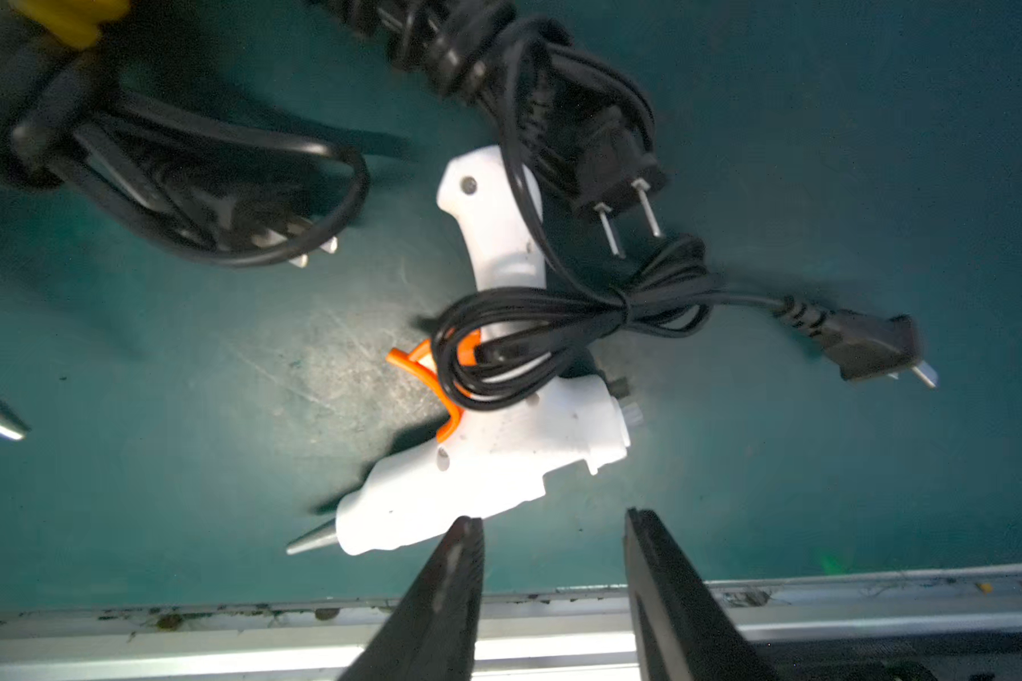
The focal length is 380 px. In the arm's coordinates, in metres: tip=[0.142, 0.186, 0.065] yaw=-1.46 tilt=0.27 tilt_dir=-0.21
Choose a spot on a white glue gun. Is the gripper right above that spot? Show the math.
White glue gun: pixel (476, 471)
Where the gripper would land: (553, 474)
Offset right in the picture ~ -0.025 m
Offset up in the picture ~ 0.001 m
Picture right, in the arm's axes = (cos(yaw), sin(yaw)) = (cos(-1.46), sin(-1.46)) = (0.111, -0.994)
Picture up, in the arm's axes = (-sin(yaw), cos(yaw)) = (0.994, 0.111)
Move = offset right * picture right + offset up * picture up = -0.025 * (0.111, -0.994) + 0.001 * (0.994, 0.111) = (-0.002, 0.025) m
Target = tip + move = (0.142, 0.186) + (-0.002, 0.025) = (0.140, 0.211) m
Length of the move = sqrt((-0.002)**2 + 0.025**2) = 0.025 m
Lined up (within 0.02 m)? 0.025 >= 0.02, so no
